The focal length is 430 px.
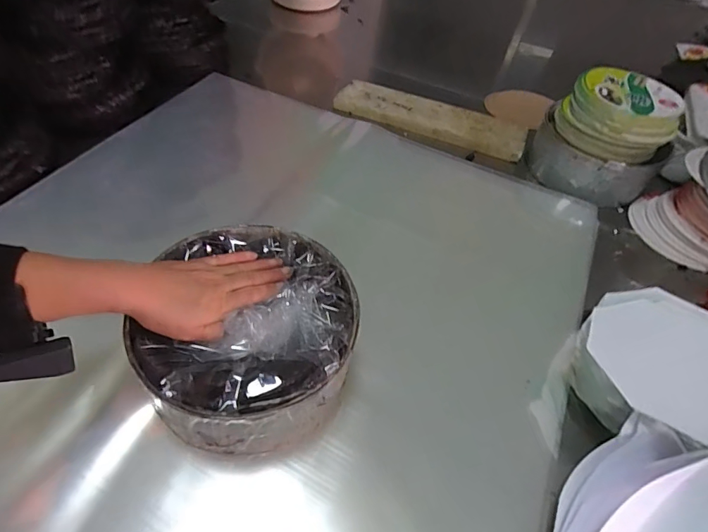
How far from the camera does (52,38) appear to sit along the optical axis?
0.55 metres

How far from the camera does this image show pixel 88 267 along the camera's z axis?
318mm

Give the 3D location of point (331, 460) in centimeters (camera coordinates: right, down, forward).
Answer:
(-2.2, 18.0, 40.1)

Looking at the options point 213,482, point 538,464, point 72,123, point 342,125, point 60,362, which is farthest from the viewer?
point 342,125

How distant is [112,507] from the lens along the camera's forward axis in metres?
0.35

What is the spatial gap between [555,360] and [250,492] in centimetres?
36.3

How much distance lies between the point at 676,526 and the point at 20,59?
897 millimetres

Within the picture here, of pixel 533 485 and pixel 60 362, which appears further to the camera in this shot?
pixel 533 485

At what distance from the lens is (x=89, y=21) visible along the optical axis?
576mm

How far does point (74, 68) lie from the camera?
0.59m

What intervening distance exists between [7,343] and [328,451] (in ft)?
0.91

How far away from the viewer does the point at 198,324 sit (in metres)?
0.35

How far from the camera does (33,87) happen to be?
1.873ft

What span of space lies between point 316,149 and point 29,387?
58.9 centimetres

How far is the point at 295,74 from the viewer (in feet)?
3.83

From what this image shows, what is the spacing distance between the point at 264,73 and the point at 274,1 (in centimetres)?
16.5

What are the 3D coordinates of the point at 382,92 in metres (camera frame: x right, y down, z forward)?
(0.049, -0.320, 0.809)

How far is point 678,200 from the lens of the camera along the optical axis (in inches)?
27.15

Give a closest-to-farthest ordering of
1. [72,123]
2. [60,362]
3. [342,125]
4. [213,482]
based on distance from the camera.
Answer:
[60,362] → [213,482] → [72,123] → [342,125]

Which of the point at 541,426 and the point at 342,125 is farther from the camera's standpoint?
the point at 342,125

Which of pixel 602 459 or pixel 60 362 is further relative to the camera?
pixel 602 459

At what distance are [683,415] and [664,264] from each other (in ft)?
1.01

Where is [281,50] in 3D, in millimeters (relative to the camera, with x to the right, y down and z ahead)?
(-194, -566, 1125)
